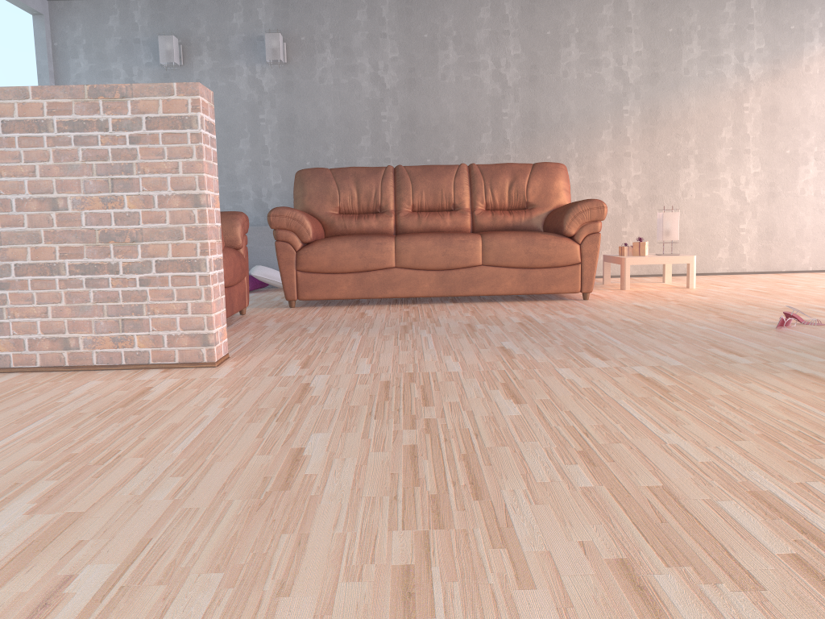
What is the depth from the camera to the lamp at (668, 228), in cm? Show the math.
Edges: (673, 209), (671, 253)
True size across the view ≈ 33.6 cm
Apparent size = √((673 - 671)² + (253 - 209)²) = 44 px
Focal length ≈ 710 px
Distance from the camera = focal length × true size / apparent size = 710 × 33.6 / 44 = 542.2 cm
